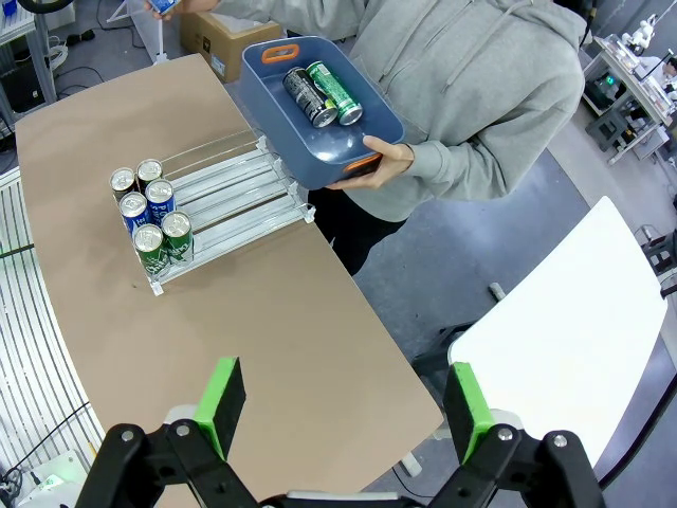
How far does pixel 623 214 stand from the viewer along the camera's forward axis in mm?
2936

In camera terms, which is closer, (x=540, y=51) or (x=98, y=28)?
(x=540, y=51)

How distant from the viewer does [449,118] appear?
24.79 inches

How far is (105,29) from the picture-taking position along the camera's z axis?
204.3cm

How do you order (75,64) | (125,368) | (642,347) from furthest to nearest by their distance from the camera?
(75,64) → (642,347) → (125,368)

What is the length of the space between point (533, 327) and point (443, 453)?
1.02 metres

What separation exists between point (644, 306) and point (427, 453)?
116.3 centimetres

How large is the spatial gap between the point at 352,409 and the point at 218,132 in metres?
0.71

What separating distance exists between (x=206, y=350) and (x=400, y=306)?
129.2 cm

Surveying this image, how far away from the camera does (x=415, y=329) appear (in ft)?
5.95

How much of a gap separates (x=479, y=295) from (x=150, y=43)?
244.5 centimetres

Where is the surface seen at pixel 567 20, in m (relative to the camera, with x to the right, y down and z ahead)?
(0.380, -0.400, 0.449)

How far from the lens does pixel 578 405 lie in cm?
86.4

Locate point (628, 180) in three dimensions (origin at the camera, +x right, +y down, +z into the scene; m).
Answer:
(3.254, -0.926, 3.272)

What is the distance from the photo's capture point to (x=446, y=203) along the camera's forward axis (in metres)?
2.21

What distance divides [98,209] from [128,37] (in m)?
2.20

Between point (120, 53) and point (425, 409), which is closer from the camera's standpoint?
point (425, 409)

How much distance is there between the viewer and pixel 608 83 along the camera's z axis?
12.232ft

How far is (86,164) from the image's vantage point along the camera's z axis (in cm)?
74.4

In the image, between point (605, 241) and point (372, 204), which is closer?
point (372, 204)

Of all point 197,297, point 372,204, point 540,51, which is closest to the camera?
point 540,51

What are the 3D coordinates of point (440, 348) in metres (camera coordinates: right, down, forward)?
(0.500, 0.410, 1.761)

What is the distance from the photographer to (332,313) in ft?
2.54
